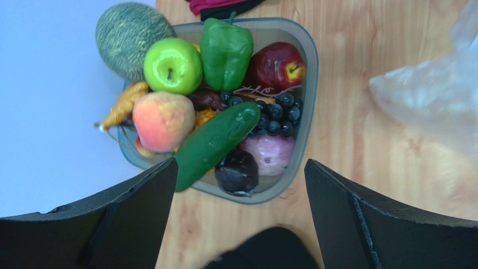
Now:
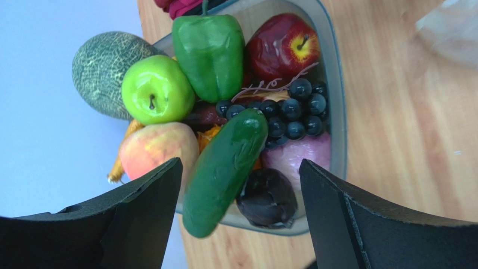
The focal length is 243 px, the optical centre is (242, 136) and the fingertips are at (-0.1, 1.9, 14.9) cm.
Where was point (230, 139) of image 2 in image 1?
[231, 118]
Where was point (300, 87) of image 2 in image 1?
[286, 99]
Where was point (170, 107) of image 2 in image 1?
[182, 82]
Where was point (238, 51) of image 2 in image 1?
[247, 58]
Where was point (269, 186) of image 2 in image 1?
[244, 162]
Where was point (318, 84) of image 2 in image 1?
[297, 101]
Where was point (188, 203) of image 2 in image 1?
[179, 158]
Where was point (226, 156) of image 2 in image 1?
[225, 129]
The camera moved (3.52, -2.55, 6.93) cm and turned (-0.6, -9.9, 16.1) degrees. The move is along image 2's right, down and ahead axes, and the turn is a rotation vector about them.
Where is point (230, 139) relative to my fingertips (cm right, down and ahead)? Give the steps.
In image 1: (231, 118)
Lens distortion: small
Corrected for the turn = (231, 118) rotated by (0.6, 9.9, -16.1) degrees = (268, 113)
Parallax in x = 268 - 230 = 38 px
Pixels from centre = 268 - 242 = 26 px
Depth = (focal length * move right - pixels from centre * move ahead) / parallax = (243 * 3.52 - 26 * 6.93) / 38 = (855.36 - 180.18) / 38 = 675.18 / 38 = 17.8 cm
Right of the camera = (x - centre x) * depth / focal length = (230 - 242) * 17.8 / 243 = -0.9 cm
Down from the camera = (y - centre y) * depth / focal length = (139 - 136) * 17.8 / 243 = 0.2 cm
From the fingertips = (right, down, depth) - fingertips = (-0.9, 0.2, 17.8) - (-0.1, 1.9, 14.9) = (-0.8, -1.7, 2.9) cm
Between the fingers? no
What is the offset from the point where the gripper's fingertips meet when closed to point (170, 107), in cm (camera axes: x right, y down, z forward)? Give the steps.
In image 1: (182, 82)
Lens distortion: small
Corrected for the turn = (182, 82) rotated by (0.6, 9.9, -16.1) degrees = (212, 94)
Parallax in x = 212 - 170 = 42 px
Pixels from centre = 212 - 242 = -30 px
Depth = (focal length * move right - pixels from centre * move ahead) / parallax = (243 * 3.52 - (-30) * 6.93) / 42 = (855.36 - (-207.9)) / 42 = 1063.26 / 42 = 25.3 cm
Right of the camera = (x - centre x) * depth / focal length = (170 - 242) * 25.3 / 243 = -7.5 cm
Down from the camera = (y - centre y) * depth / focal length = (107 - 136) * 25.3 / 243 = -3.0 cm
From the fingertips = (right, down, depth) - fingertips = (-7.5, -3.0, 25.3) - (-0.1, 1.9, 14.9) = (-7.4, -4.9, 10.4) cm
Between the fingers? no
